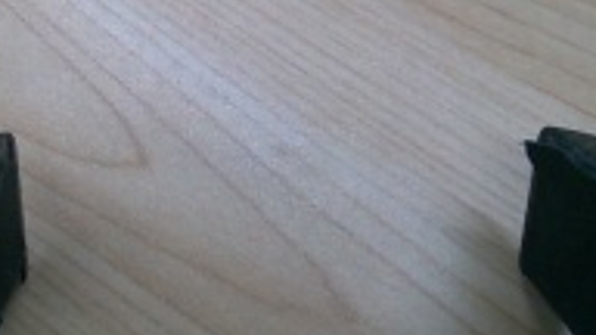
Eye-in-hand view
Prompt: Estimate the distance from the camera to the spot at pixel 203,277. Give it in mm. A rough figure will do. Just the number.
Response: 115

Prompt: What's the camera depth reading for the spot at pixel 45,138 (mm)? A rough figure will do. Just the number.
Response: 123

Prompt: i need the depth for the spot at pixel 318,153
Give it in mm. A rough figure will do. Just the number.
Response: 126

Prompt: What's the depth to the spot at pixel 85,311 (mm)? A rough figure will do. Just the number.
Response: 111

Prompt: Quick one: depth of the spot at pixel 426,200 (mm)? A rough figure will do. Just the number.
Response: 125

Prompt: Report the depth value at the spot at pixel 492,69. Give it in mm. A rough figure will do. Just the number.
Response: 137

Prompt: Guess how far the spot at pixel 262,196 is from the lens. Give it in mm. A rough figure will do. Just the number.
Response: 122

